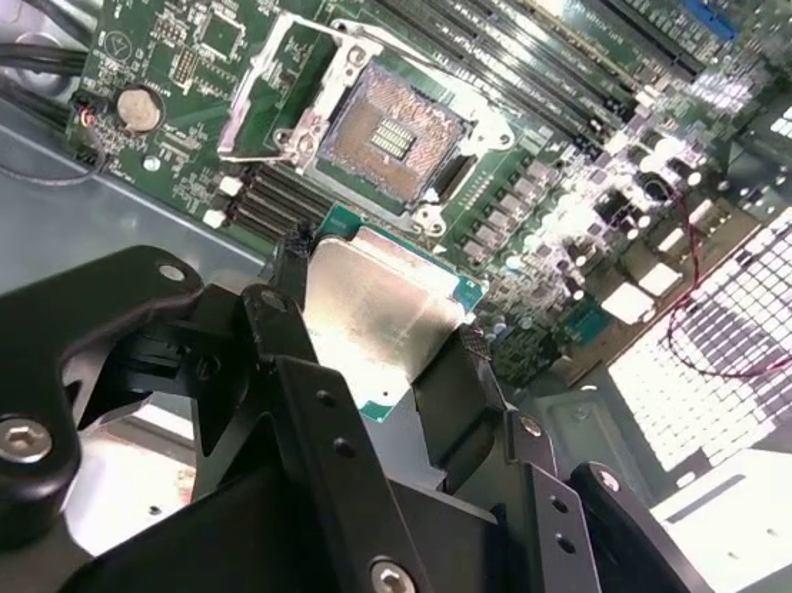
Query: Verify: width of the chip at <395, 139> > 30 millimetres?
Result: Yes
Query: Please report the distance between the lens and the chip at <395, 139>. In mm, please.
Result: 277 millimetres
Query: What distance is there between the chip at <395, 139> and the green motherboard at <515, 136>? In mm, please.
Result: 59 millimetres
